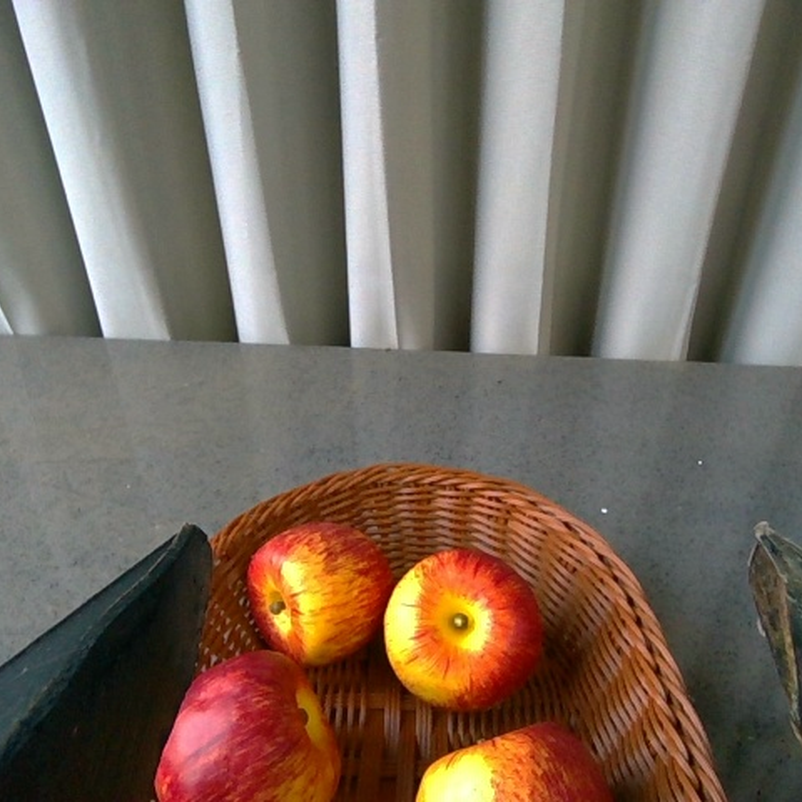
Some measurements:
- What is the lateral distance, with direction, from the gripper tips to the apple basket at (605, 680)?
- 8.0 cm right, approximately.
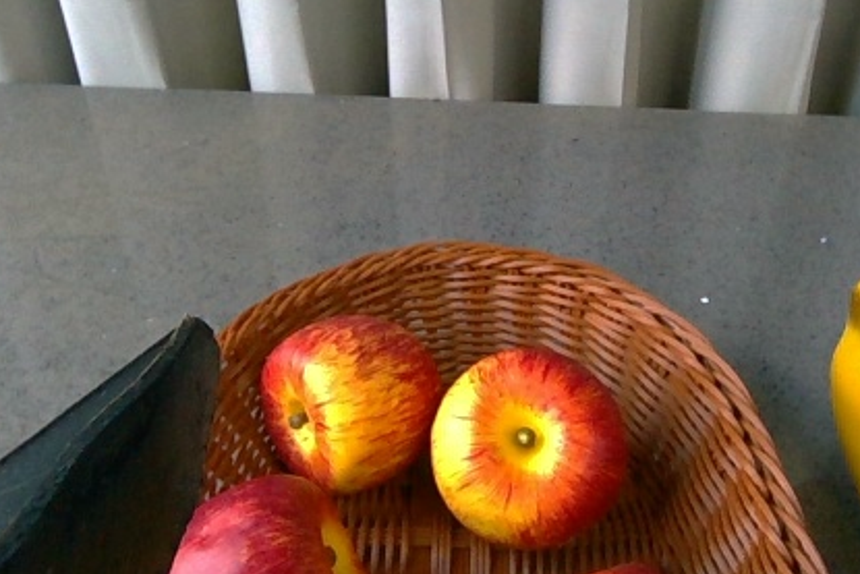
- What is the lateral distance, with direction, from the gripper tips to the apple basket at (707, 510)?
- 8.0 cm right, approximately.
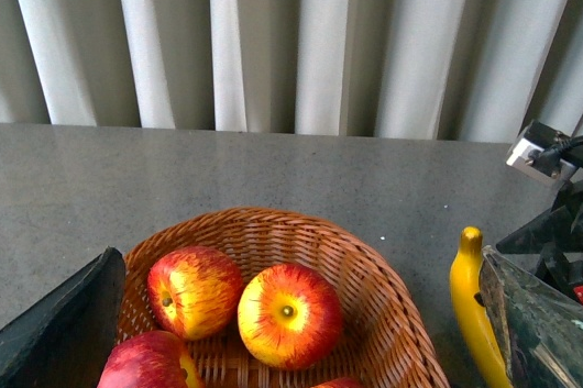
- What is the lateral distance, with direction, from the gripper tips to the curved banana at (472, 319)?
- 16.0 cm right, approximately.
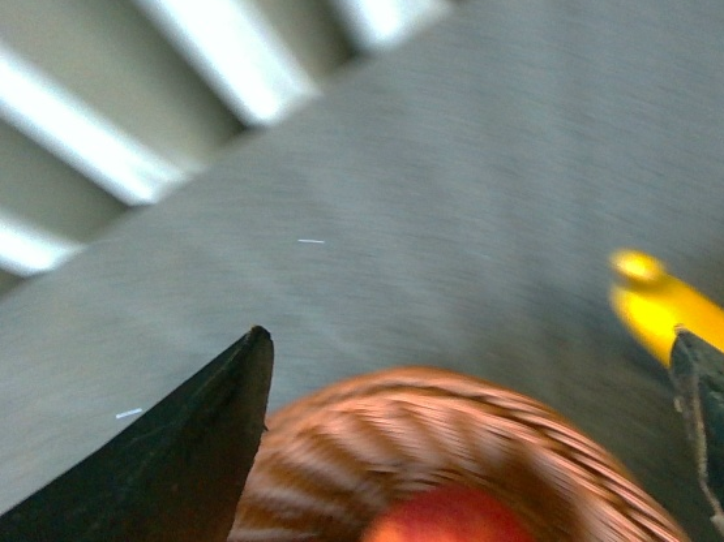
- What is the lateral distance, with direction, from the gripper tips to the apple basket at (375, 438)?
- 2.9 cm left, approximately.
